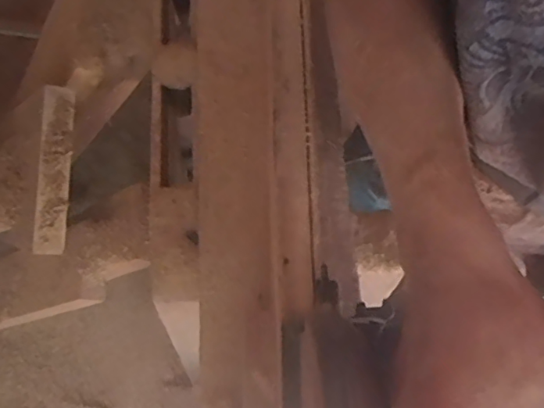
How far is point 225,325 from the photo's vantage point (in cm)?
49.3

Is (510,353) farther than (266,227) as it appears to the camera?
No

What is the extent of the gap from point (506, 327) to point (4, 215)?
1.946 ft

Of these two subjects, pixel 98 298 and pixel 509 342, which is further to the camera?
pixel 98 298

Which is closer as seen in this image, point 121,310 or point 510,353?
point 510,353

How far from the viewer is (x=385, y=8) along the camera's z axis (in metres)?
0.31

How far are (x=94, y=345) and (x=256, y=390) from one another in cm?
71.1

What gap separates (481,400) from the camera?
23.4 cm

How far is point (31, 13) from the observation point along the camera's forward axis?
4.388 feet

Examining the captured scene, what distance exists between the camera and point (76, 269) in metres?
0.62

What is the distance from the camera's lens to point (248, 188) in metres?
0.55

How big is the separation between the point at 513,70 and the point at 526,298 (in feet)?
0.41

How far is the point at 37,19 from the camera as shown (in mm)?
1336

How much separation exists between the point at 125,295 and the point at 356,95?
0.88m

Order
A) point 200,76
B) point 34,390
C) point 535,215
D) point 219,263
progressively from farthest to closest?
point 34,390 → point 200,76 → point 219,263 → point 535,215

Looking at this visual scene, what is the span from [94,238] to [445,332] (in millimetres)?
486

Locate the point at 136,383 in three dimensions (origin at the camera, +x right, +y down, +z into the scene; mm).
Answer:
(-275, 363, 1034)

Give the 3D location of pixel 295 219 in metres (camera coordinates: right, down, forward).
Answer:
(0.020, 0.013, 0.444)

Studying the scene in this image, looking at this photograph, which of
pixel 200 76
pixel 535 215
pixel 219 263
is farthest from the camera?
pixel 200 76

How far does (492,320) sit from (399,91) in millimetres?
131

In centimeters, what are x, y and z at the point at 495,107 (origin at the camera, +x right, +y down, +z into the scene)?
(13.3, -5.8, 31.6)

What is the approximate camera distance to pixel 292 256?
1.422 feet

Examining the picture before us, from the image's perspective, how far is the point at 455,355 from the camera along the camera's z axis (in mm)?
244
